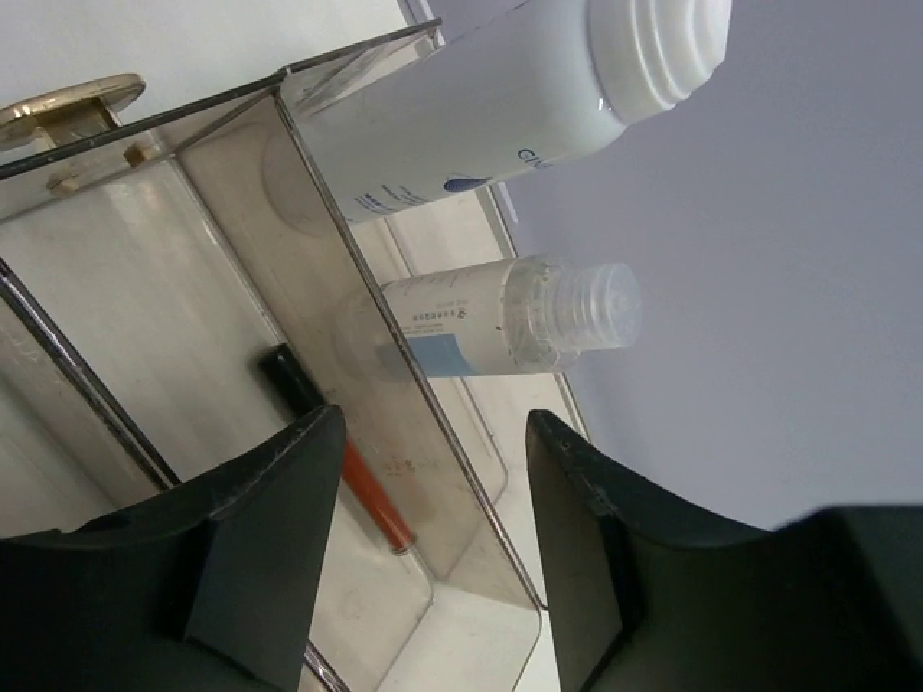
Against the white bottle near column 491, row 108, in depth from the camera, the red lip tube near column 368, row 492 is farther.
As viewed by the camera, the gripper fingers sit, relative to the red lip tube near column 368, row 492, on the right.
Side of the white bottle near column 491, row 108 the gripper is on (as seen in the image): left
